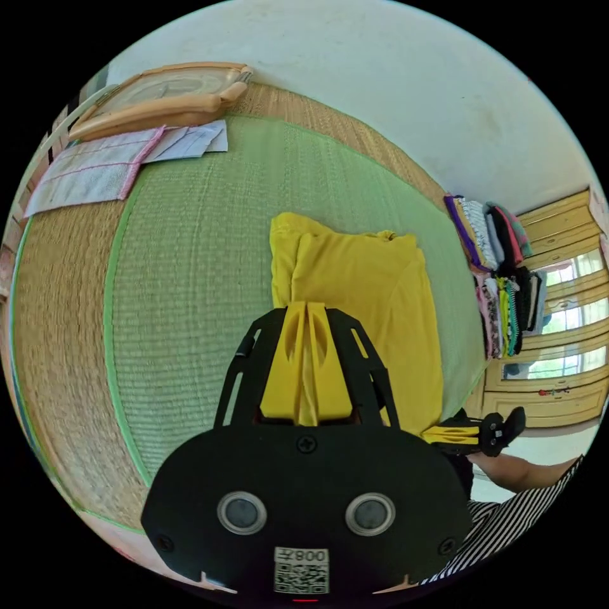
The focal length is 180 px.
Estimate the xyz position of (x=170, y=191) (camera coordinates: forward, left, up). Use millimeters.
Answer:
(170, 189, 165)

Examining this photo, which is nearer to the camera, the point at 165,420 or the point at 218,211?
the point at 165,420

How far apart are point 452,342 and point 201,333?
615mm

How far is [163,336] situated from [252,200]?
0.21 metres

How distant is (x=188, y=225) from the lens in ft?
0.59

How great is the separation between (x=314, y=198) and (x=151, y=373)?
1.135ft

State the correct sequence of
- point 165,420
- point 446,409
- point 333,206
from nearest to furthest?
1. point 165,420
2. point 333,206
3. point 446,409

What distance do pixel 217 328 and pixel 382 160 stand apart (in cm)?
66.3

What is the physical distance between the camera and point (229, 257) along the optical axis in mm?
202

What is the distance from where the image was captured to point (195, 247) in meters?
0.18

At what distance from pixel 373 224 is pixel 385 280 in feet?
0.45

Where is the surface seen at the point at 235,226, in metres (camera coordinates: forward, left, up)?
(0.210, 0.094, 0.110)

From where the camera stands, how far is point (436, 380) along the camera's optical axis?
13.55 inches

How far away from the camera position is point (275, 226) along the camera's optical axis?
21.3 cm

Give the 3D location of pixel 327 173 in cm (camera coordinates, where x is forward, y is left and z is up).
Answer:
(30.3, -4.0, 28.1)

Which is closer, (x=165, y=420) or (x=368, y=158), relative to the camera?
(x=165, y=420)

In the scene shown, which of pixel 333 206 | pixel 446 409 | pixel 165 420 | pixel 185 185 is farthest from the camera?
pixel 446 409

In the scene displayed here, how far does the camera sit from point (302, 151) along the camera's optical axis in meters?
0.28

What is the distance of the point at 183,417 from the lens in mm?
150

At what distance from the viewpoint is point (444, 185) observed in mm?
744

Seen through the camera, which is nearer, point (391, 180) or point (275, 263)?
point (275, 263)

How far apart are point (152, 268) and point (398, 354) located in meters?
0.39

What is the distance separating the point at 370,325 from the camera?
26.2 cm
